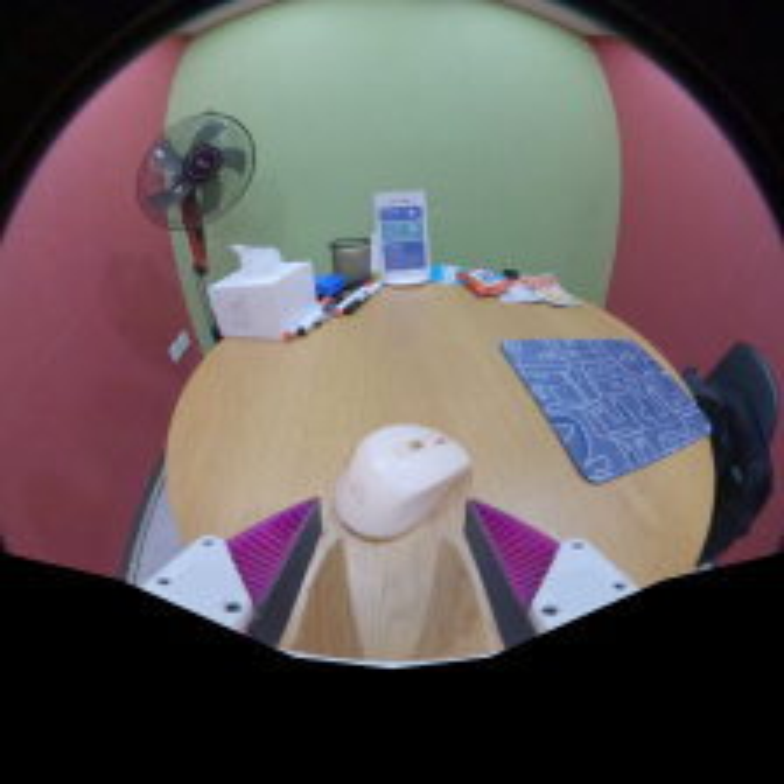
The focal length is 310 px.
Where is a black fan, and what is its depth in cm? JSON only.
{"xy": [201, 166], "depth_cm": 57.4}
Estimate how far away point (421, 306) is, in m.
0.524
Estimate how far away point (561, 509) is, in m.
0.210
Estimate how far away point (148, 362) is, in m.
1.059
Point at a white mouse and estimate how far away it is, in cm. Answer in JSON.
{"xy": [397, 474], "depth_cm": 20.4}
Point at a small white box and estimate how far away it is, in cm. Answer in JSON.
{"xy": [243, 306], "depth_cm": 42.4}
